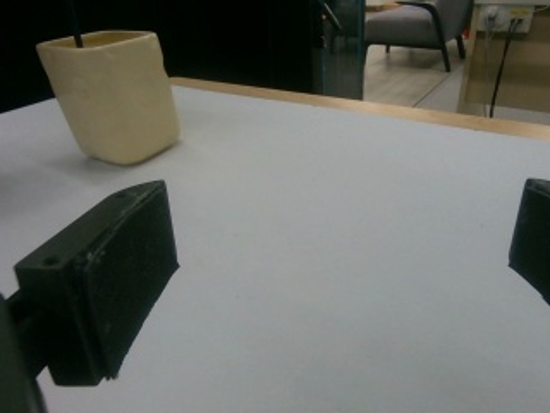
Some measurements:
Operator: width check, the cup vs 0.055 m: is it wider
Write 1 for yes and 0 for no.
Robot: 1
